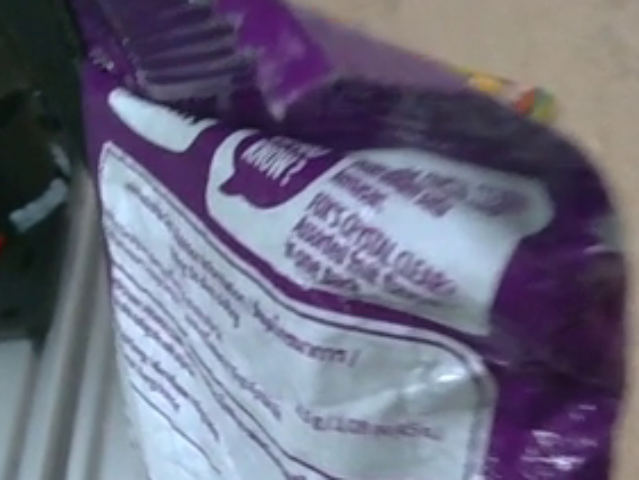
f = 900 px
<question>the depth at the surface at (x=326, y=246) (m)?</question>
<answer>I'd estimate 0.062 m.</answer>
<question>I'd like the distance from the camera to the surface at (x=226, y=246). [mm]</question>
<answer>It's about 70 mm away.</answer>
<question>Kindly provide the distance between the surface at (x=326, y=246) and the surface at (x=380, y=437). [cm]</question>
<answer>It's about 1.4 cm.</answer>
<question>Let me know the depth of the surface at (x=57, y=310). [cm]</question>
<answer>I'd estimate 46.3 cm.</answer>
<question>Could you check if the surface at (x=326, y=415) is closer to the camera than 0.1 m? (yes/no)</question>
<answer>yes</answer>
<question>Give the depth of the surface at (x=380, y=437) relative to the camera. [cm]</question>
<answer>That's 6.1 cm.</answer>
